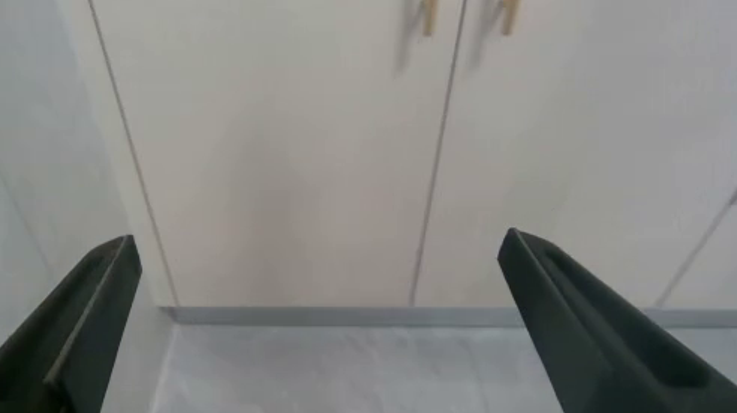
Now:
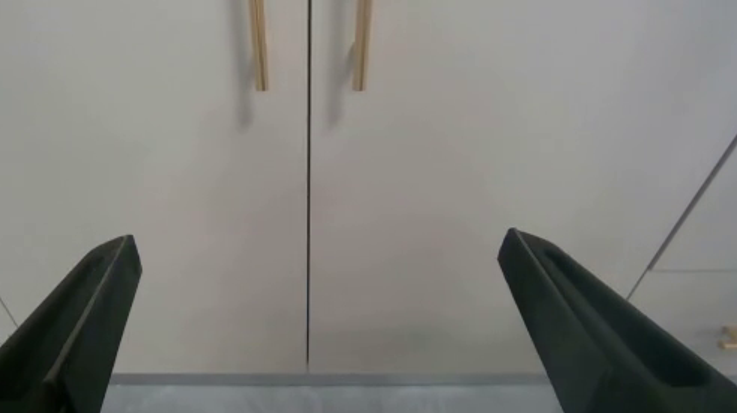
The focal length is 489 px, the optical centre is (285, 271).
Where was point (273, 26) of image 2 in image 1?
out of view
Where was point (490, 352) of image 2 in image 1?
hidden
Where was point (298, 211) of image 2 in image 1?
[433, 150]
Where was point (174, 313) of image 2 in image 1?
[310, 245]
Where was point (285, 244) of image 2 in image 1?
[416, 180]
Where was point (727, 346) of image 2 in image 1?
out of view
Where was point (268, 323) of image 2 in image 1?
[388, 256]
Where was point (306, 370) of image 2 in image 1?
[410, 304]
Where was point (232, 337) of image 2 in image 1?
[354, 269]
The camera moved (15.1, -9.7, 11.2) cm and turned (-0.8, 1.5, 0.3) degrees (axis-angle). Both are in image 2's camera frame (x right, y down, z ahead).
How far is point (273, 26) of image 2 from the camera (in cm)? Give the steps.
Match in image 1: out of view, so can't triangulate
Depth: about 36.2 cm
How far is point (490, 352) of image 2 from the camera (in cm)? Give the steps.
Match in image 1: hidden, so can't triangulate
Depth: about 65.3 cm
